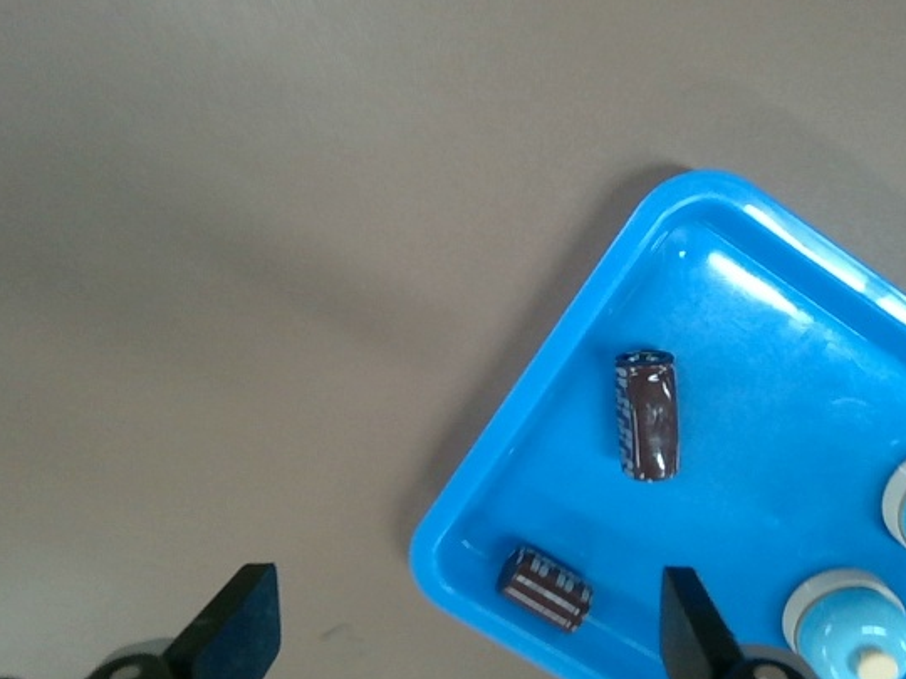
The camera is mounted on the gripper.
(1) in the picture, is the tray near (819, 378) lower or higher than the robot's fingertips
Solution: In the picture, the tray near (819, 378) appears higher than the robot's fingertips.
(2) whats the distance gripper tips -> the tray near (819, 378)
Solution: From the end effector fingertips to the tray near (819, 378) it is 25.0 centimeters.
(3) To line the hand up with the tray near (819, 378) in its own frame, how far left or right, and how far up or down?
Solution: The alignment correction needed for the tray near (819, 378) in the gripper frame is 17.2 centimeters right and 3.5 centimeters up.
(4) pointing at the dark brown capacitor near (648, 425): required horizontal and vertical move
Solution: To face the dark brown capacitor near (648, 425) head-on, the hand should translate 7.7 centimeters right and 1.5 centimeters up.
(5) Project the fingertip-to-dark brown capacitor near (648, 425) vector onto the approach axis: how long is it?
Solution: The along-axis distance from the fingertips to the dark brown capacitor near (648, 425) works out to 15.4 centimeters.
